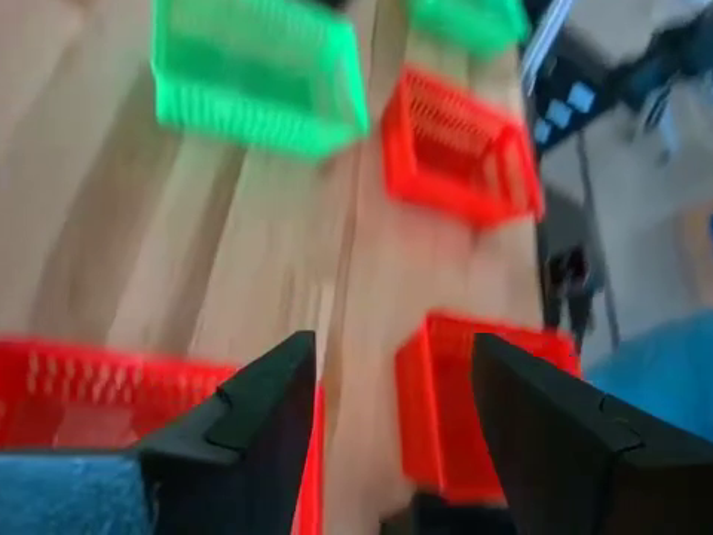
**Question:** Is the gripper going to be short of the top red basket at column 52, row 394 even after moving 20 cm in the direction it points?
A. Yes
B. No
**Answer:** B. No

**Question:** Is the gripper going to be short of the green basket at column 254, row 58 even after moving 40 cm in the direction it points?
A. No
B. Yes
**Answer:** A. No

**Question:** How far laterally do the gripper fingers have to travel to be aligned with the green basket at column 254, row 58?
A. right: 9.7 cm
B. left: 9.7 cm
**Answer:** B. left: 9.7 cm

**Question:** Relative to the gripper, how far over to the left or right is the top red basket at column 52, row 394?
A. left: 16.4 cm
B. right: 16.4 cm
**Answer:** A. left: 16.4 cm

